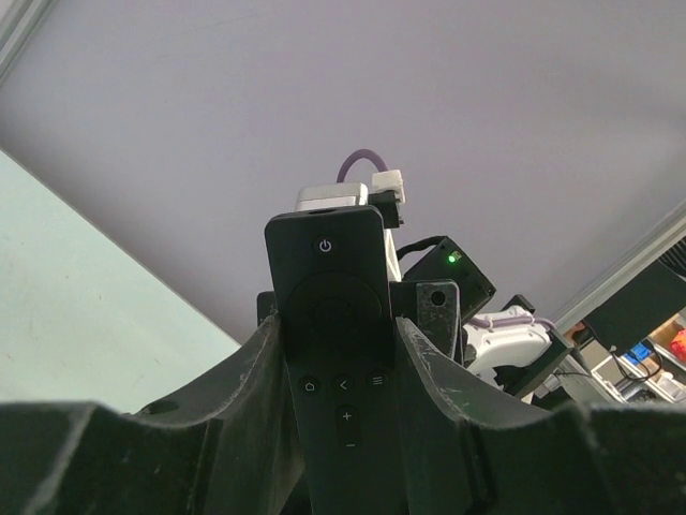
### please estimate depth for point (33,413)
[A] 5.1 cm [B] 7.4 cm [C] 3.5 cm
C

### Along the viewing direction, how far away is point (457,83)?
[A] 99.4 cm [B] 67.7 cm
B

### How far from point (254,126) is point (524,385)?
[A] 97.8 cm [B] 285.5 cm [C] 57.2 cm [D] 167.1 cm
C

